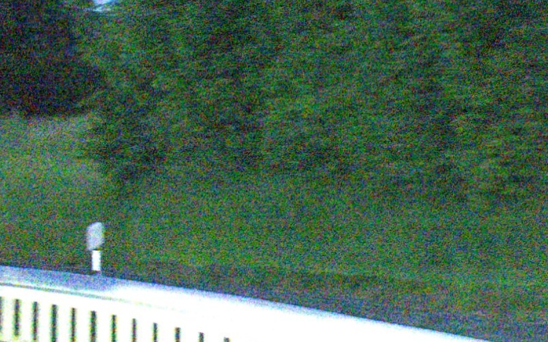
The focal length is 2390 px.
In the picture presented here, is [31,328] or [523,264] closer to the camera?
[523,264]

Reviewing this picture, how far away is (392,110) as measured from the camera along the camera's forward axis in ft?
75.0

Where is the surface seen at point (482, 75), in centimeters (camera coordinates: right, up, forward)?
(179, 81, 2060)

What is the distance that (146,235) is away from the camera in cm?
2586

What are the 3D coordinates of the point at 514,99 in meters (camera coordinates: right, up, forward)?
(2.06, 0.61, 20.60)

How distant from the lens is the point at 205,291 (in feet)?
70.0

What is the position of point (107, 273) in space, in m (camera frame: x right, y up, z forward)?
(-1.68, -1.02, 24.03)

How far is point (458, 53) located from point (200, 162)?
279 inches

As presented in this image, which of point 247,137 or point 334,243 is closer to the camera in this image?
point 334,243

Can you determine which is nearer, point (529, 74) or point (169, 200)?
point (529, 74)

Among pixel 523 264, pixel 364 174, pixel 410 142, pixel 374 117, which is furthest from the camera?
pixel 364 174

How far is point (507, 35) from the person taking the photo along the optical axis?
20382 mm

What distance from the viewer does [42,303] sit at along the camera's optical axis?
911 inches

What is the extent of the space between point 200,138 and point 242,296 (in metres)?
7.45

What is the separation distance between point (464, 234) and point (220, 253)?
5.14 metres

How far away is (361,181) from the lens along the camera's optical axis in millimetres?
25020

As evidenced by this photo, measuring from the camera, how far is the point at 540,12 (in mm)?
20455

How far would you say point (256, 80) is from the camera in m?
26.1

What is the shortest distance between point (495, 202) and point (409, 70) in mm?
2949

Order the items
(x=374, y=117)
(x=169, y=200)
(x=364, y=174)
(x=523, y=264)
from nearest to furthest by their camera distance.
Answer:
1. (x=523, y=264)
2. (x=374, y=117)
3. (x=364, y=174)
4. (x=169, y=200)

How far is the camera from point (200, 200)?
26.6m

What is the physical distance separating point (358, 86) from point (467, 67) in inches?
118

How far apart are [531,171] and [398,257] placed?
2299 millimetres
